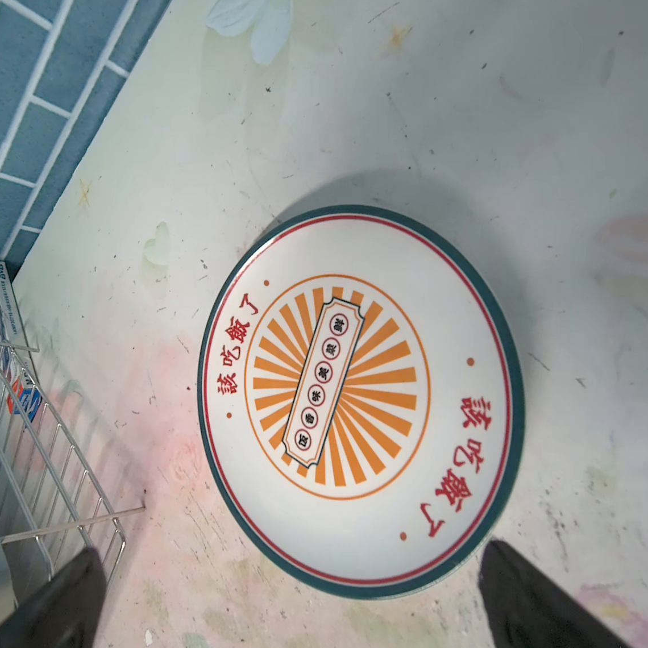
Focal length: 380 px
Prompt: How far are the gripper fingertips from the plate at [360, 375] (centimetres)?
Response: The Euclidean distance from the gripper fingertips to the plate at [360, 375] is 11.2 cm.

